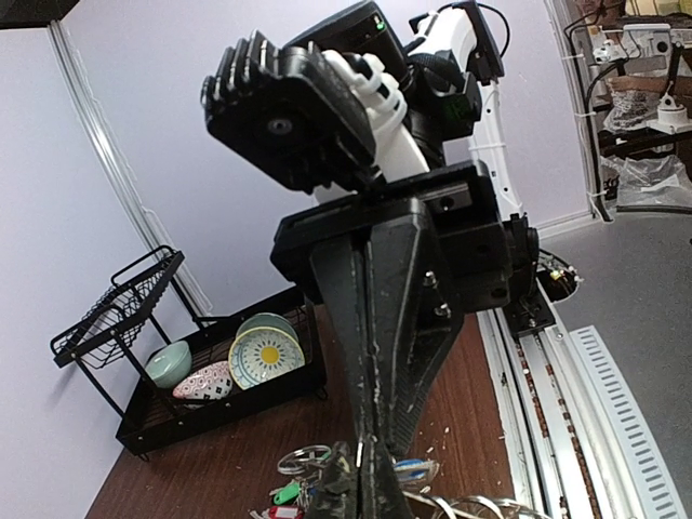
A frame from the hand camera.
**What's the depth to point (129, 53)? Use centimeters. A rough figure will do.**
about 62cm

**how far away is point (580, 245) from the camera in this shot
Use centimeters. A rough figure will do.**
about 59cm

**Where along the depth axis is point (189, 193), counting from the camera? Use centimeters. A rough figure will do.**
about 78cm

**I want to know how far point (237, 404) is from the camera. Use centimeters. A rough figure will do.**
about 51cm

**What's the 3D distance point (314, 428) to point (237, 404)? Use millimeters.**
about 125mm

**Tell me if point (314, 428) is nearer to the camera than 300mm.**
no

